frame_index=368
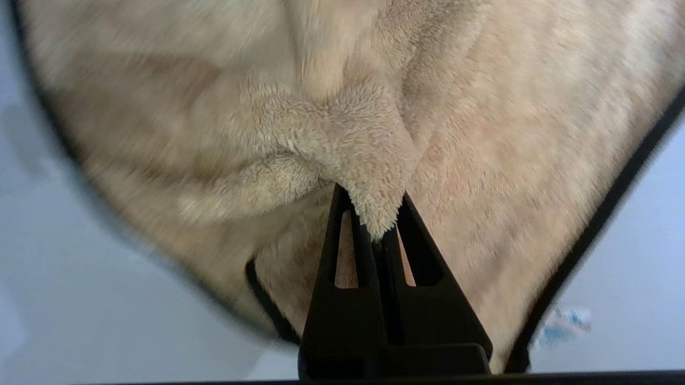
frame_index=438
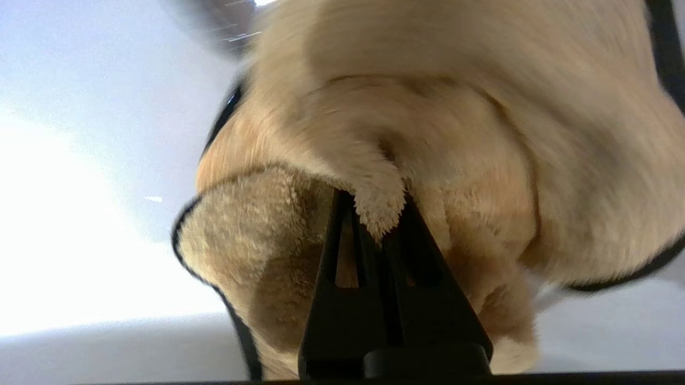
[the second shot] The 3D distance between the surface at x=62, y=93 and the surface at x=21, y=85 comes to 1.7 centimeters.
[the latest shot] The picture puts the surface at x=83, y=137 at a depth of 15.2 centimeters.
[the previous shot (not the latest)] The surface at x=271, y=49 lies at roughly 12.1 centimeters from the camera.
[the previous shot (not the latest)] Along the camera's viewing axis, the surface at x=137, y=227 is 13.1 centimeters out.
